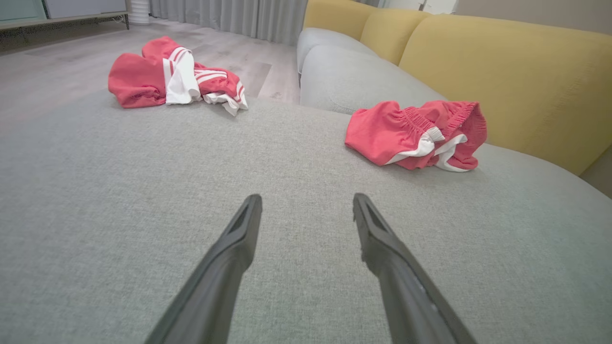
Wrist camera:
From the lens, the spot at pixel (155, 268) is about 162mm away.
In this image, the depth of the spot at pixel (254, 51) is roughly 2490mm.
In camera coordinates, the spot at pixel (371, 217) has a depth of 91mm.
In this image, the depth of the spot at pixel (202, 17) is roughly 3108mm.
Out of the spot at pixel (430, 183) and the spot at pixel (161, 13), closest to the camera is the spot at pixel (430, 183).
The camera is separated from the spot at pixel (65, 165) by 213mm.
